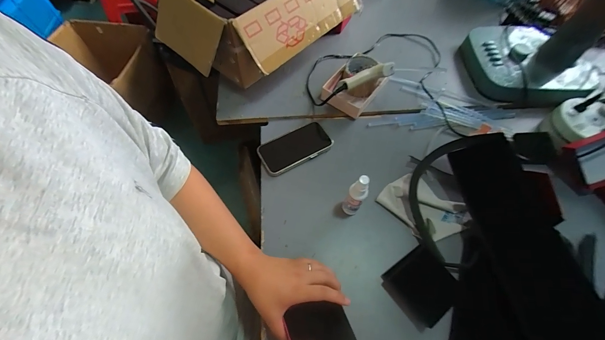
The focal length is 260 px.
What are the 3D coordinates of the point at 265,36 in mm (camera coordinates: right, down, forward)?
(-73, -262, 520)

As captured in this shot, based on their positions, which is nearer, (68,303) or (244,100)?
(68,303)

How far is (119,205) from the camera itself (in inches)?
8.24

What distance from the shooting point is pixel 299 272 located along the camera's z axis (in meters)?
0.400

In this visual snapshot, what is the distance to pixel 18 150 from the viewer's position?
0.172 meters

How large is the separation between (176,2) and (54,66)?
1.385 ft

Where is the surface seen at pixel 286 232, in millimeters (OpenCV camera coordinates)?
(-28, 113, 476)

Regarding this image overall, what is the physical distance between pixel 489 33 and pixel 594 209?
477 mm

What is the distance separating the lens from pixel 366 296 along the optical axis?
1.397 feet

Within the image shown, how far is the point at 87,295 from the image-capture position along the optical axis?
18.6 cm

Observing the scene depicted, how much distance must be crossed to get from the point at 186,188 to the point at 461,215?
0.476 meters

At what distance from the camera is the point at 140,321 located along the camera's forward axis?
7.97 inches

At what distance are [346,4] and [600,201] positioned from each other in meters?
0.669

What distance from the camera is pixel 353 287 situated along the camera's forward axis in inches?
17.04

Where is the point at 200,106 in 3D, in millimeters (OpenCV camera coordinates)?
(-436, -271, 1128)

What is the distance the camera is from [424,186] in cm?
51.1

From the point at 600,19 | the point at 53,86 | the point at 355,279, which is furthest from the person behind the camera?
the point at 600,19

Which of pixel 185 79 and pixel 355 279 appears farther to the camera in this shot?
pixel 185 79

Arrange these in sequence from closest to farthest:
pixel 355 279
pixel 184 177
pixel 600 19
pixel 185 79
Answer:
pixel 184 177
pixel 355 279
pixel 600 19
pixel 185 79

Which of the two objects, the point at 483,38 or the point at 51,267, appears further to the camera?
the point at 483,38

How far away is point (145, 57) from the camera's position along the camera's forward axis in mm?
1279

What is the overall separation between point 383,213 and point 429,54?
52.2 cm

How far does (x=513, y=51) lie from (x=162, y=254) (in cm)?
84.2
